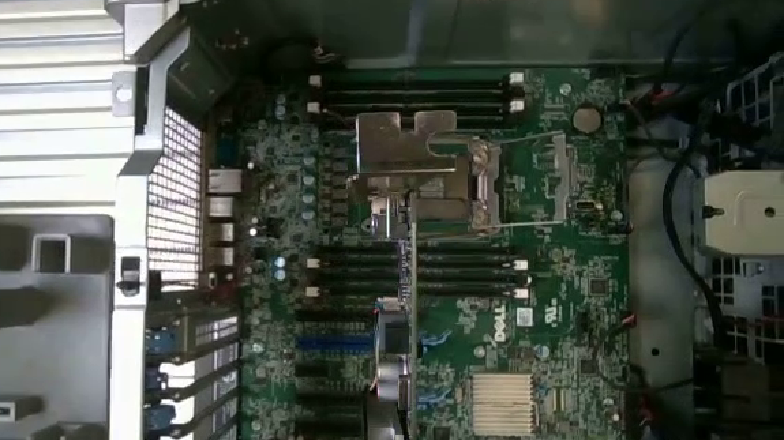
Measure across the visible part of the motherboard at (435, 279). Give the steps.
Real span: about 28.9 cm
Edges: (237, 286), (627, 274)
Span in the image = sqrt((627 - 237)^2 + (286 - 274)^2) = 390 px
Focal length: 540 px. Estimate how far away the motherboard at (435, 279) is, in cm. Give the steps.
Depth = focal length * real span / span in the image = 540 * 28.9 / 390 = 40.0 cm
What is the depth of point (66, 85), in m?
0.453
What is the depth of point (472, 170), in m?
0.399
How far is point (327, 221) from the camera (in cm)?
40.6
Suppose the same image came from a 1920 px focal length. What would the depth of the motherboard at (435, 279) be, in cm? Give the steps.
Depth = focal length * real span / span in the image = 1920 * 28.9 / 390 = 142.3 cm
